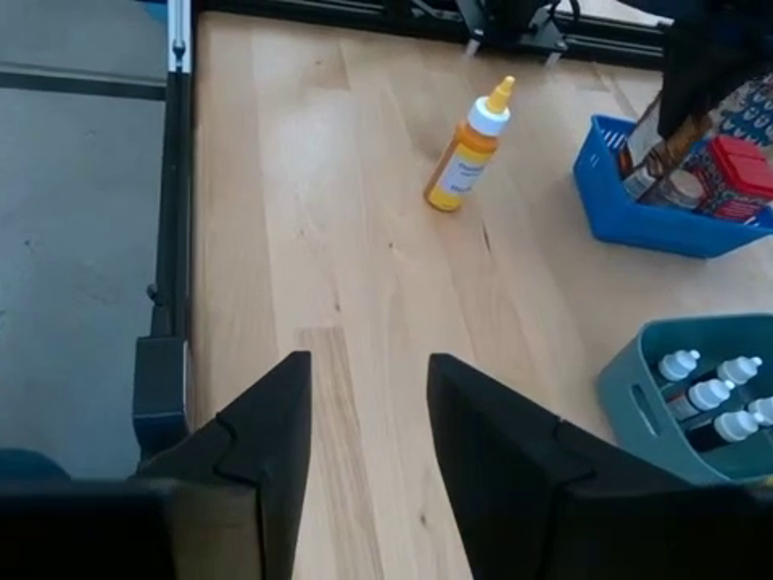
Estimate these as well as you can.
If the robot collected items in top-down order as shown in the photo, which of the orange bottle seen at <469, 152> or the white cap seen at <677, 364> would be collected earlier?
Answer: The orange bottle
Scanning the photo from its right edge to its left, does the centre come before or after the white cap seen at <677, 364>?
Answer: After
After a left-right mirror of this image, would the small white bottle seen at <706, 395> sit in the right or left half?
Answer: Left
Putting the white cap seen at <677, 364> and the orange bottle seen at <469, 152> in a lunchbox without changing their sideways order in the image, on which side does the white cap seen at <677, 364> end up: right or left?
Answer: Right
If a finger tracing straight across the picture must touch the small white bottle seen at <706, 395> before the orange bottle seen at <469, 152>, does it start from the right or left?
Answer: Right
